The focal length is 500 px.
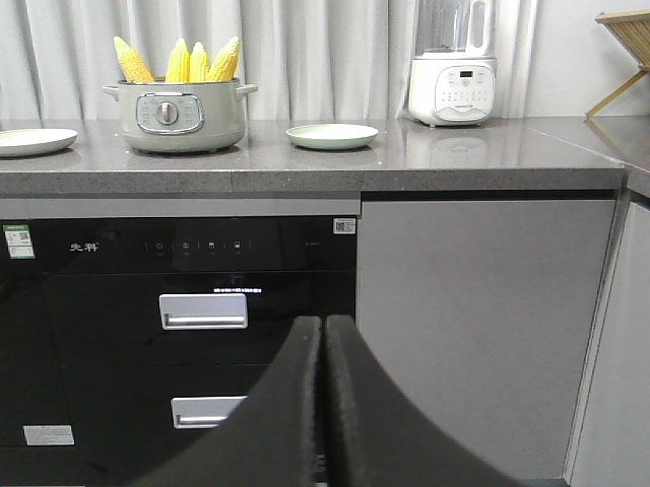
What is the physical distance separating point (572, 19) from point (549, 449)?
110.7 centimetres

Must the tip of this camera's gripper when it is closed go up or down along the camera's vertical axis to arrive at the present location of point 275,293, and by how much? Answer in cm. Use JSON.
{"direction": "down", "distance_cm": 9.8}

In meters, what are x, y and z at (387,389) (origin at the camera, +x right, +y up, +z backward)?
(0.010, -0.027, -0.085)

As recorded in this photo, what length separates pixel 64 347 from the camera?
1.003m

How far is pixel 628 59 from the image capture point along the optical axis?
143.2cm

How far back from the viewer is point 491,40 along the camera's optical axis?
125.0 cm

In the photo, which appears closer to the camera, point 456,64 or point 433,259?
point 433,259

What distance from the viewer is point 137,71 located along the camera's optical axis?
3.284 feet

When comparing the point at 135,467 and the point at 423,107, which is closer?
the point at 135,467

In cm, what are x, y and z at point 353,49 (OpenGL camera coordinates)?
(8.1, 50.5, -143.1)

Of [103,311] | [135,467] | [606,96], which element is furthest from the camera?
[606,96]

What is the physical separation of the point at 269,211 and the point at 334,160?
154mm

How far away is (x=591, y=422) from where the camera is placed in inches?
40.32

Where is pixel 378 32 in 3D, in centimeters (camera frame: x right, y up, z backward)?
(14.5, 53.6, -139.3)

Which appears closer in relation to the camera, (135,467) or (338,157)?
(338,157)

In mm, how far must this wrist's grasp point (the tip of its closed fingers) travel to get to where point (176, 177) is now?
806

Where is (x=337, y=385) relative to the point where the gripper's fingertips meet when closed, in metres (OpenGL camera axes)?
(0.002, 0.003, 0.032)

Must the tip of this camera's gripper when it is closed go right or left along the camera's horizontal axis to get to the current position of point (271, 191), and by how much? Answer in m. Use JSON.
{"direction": "left", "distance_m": 0.094}

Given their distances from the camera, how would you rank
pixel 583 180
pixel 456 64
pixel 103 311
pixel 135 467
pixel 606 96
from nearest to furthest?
pixel 583 180 → pixel 103 311 → pixel 135 467 → pixel 456 64 → pixel 606 96

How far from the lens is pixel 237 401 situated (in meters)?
1.057

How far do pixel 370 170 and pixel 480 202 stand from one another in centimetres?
20.8

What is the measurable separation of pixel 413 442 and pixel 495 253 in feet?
3.024

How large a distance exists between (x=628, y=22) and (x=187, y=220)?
114.9 cm

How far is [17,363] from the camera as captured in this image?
39.77 inches

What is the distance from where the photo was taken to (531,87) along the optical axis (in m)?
1.454

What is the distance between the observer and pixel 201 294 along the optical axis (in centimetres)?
97.0

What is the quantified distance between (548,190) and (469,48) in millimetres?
538
